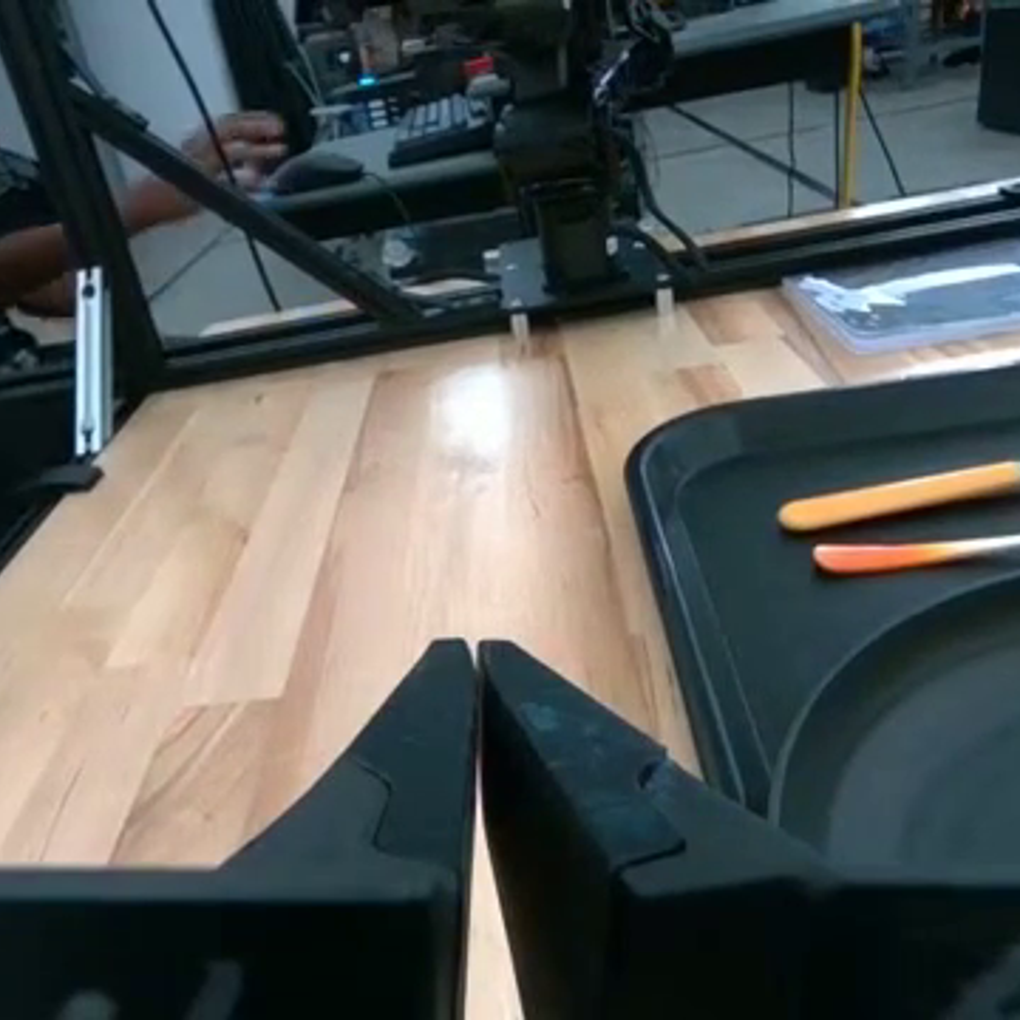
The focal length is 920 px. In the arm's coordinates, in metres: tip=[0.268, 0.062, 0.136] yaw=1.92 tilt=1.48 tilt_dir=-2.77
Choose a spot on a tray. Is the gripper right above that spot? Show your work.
Tray: at (743, 568)
Spot straight below the gripper: below the picture
Error right in the picture ≈ 0.106 m
Error up in the picture ≈ 0.242 m
Picture right, in the arm's axes = (cos(yaw), sin(yaw)) = (cos(1.92), sin(1.92)) = (-0.342, 0.940)
Picture up, in the arm's axes = (-sin(yaw), cos(yaw)) = (-0.940, -0.342)
Move = error right × picture right + error up × picture up = 0.106 × (-0.342, 0.940) + 0.242 × (-0.940, -0.342) = (-0.264, 0.017) m
New position = tip + move = (0.268, 0.062) + (-0.264, 0.017) = (0.004, 0.079) m
Distance to move = √((-0.264)² + 0.017²) = 0.265 m
Lined up (within 0.02 m)? 0.265 ≥ 0.02, so no
